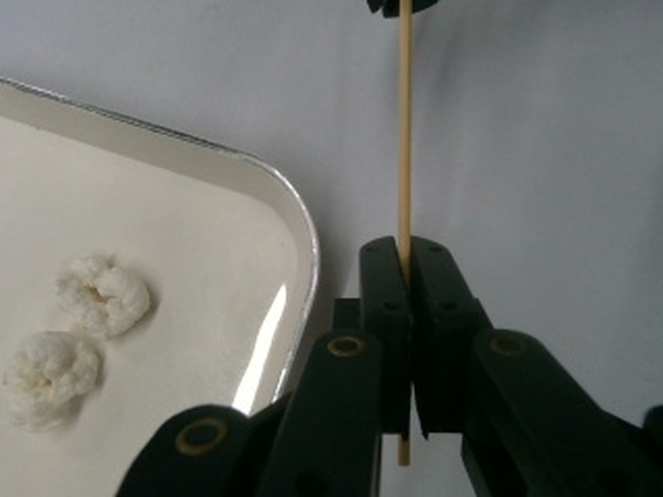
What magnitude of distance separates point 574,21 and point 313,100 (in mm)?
80

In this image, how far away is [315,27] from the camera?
0.140 metres

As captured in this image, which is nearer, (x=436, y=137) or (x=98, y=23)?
(x=436, y=137)

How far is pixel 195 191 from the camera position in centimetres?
13.7

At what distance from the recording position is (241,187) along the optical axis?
13.2cm

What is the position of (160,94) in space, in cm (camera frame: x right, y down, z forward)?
(-5.4, -4.9, 14.5)

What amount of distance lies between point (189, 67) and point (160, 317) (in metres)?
0.079

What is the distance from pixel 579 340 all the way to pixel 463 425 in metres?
0.064

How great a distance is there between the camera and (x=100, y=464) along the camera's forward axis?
0.132 metres

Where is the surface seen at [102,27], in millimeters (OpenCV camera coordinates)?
(-75, -73, 151)

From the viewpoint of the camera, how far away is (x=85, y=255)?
0.456 ft

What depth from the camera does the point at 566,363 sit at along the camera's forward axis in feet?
0.389

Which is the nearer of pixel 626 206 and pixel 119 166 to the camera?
pixel 626 206

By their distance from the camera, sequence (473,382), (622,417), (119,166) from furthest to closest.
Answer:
1. (119,166)
2. (622,417)
3. (473,382)

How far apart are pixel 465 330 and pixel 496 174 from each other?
70 millimetres

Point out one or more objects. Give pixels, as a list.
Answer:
- thin wooden skewer [405, 133]

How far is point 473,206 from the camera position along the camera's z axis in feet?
0.416

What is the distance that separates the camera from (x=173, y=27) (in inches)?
5.80
